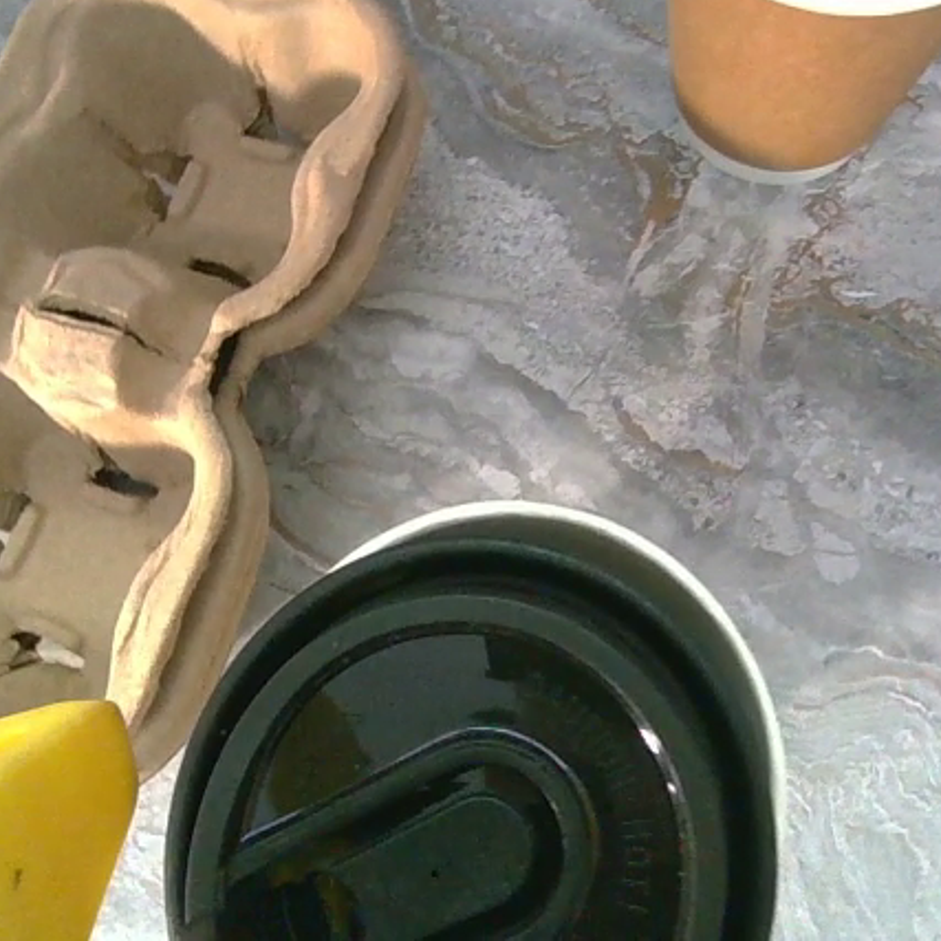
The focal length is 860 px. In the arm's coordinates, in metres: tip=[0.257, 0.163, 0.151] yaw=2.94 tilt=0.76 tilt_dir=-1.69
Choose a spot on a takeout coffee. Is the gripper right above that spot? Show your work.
Takeout coffee: at (474, 768)
Spot straight below the gripper: (563, 729)
Error right in the picture ≈ -0.012 m
Error up in the picture ≈ -0.006 m
Picture right, in the arm's axes = (cos(yaw), sin(yaw)) = (cos(2.94), sin(2.94)) = (-0.980, 0.200)
Picture up, in the arm's axes = (-sin(yaw), cos(yaw)) = (-0.200, -0.980)
Move = error right · picture right + error up · picture up = -0.012 · (-0.980, 0.200) + (-0.006) · (-0.200, -0.980) = (0.013, 0.003) m
Goal = tip + move = (0.257, 0.163) + (0.013, 0.003) = (0.270, 0.166) m
Distance to move = √(0.013² + 0.003²) = 0.013 m
Lined up (within 0.02 m)? 0.013 < 0.02, so yes
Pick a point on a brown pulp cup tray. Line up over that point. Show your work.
Brown pulp cup tray: at (166, 214)
Spot straight below the gripper: (563, 729)
Error right in the picture ≈ -0.121 m
Error up in the picture ≈ 0.141 m
Picture right, in the arm's axes = (cos(yaw), sin(yaw)) = (cos(2.94), sin(2.94)) = (-0.980, 0.200)
Picture up, in the arm's axes = (-sin(yaw), cos(yaw)) = (-0.200, -0.980)
Move = error right · picture right + error up · picture up = -0.121 · (-0.980, 0.200) + 0.141 · (-0.200, -0.980) = (0.090, -0.162) m
Goal = tip + move = (0.257, 0.163) + (0.090, -0.162) = (0.347, 0.001) m
Distance to move = √(0.090² + (-0.162)²) = 0.185 m
Lined up to begin with (within 0.02 m)? 0.185 ≥ 0.02, so no
